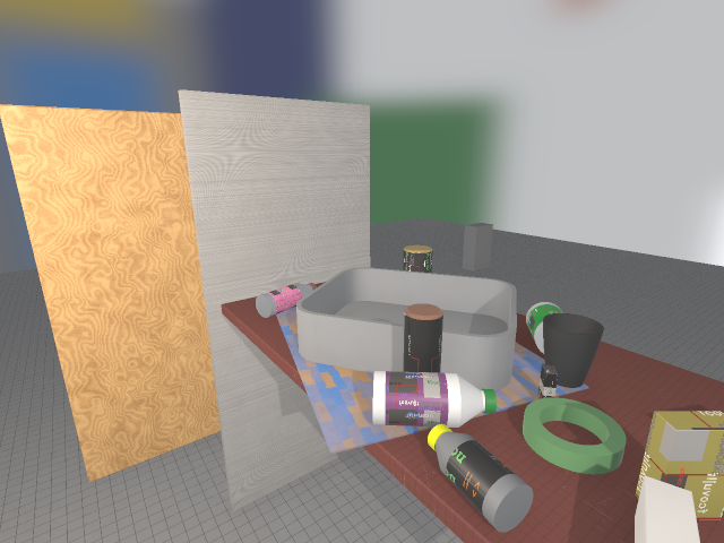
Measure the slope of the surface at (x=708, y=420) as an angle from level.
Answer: 0°.
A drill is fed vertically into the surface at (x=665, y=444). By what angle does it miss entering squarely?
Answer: 90°.
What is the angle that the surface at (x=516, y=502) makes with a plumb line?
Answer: 0°.
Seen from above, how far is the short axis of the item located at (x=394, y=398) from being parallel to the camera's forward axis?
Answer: 4°.
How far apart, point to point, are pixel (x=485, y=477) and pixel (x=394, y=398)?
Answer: 14.1 cm.
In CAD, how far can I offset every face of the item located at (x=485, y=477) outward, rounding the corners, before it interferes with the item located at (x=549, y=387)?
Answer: 16.3 cm.
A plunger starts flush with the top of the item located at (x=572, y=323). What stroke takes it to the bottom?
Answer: 8.8 cm.
